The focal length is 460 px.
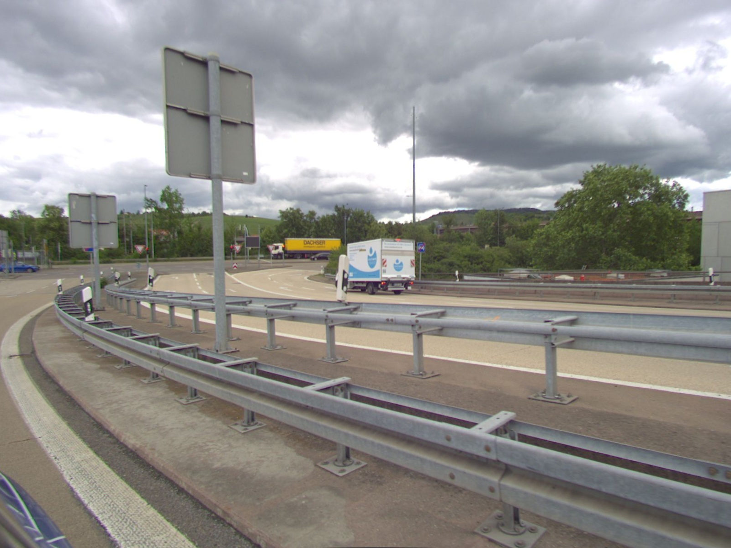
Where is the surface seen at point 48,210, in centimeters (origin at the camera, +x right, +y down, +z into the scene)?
(-5506, -1071, 8101)

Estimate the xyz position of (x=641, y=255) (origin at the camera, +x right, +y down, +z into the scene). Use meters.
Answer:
(33.42, -2.16, 54.16)

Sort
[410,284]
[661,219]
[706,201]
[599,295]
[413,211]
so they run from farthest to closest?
1. [413,211]
2. [706,201]
3. [661,219]
4. [410,284]
5. [599,295]

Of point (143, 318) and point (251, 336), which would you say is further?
point (143, 318)

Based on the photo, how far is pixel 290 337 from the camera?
8174 mm

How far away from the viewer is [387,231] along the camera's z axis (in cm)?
6804

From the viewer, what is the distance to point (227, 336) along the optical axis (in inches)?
310

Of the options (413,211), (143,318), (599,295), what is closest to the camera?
(143,318)

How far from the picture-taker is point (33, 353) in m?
9.16

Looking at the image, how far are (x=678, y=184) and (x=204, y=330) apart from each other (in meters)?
56.7

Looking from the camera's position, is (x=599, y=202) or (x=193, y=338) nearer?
(x=193, y=338)

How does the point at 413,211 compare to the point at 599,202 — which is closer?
the point at 599,202

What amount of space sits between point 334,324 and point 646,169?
54083 millimetres

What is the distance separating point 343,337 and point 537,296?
14.6 m

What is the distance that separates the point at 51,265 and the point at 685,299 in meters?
91.7

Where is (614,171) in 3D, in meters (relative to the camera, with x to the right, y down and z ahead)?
(30.43, -12.19, 54.59)

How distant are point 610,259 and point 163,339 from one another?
53081 mm

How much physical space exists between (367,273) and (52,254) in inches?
3069

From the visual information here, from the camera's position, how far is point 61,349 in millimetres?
9220

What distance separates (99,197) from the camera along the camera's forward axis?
567 inches

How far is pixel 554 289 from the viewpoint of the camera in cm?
1918

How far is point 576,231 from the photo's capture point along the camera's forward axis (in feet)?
170

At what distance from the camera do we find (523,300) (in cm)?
1988
